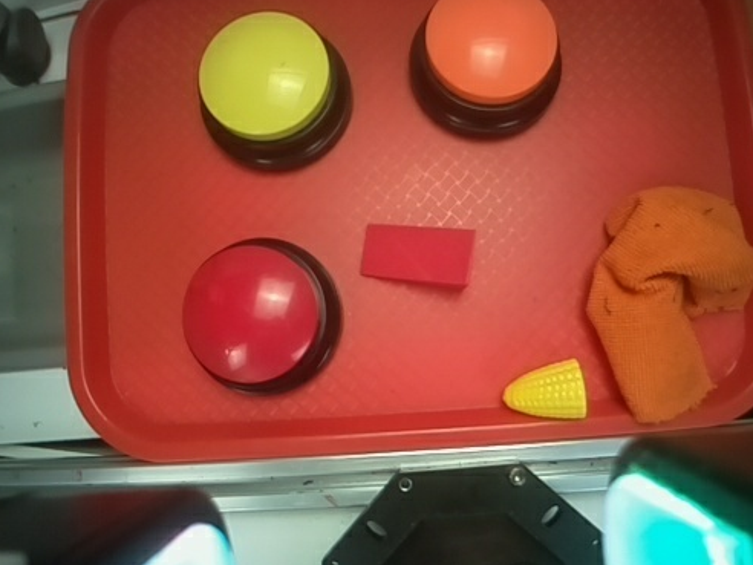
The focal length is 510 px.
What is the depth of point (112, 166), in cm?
29.4
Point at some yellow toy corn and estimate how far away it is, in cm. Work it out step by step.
Location: (550, 392)
Edges: (505, 388), (585, 388)
Size in pixels = 585 - 505 = 80 px
Real size ≈ 4.3 cm
Distance = focal length × real size / size in pixels = 510 × 4.3 / 80 = 27.4 cm
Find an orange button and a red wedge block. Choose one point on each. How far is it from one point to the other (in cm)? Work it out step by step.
Orange button: at (490, 42), depth ≈ 26.2 cm
Red wedge block: at (418, 253), depth ≈ 28.6 cm
Gap in the image plane ≈ 11.6 cm
Depth gap = 28.6 - 26.2 = 2.4 cm
Total distance = √(gap in the image plane² + depth gap²) = √(11.6² + 2.4²) = 11.8 cm
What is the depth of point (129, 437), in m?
0.28
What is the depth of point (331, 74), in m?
0.27
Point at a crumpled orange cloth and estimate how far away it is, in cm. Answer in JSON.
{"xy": [663, 291], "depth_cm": 26.9}
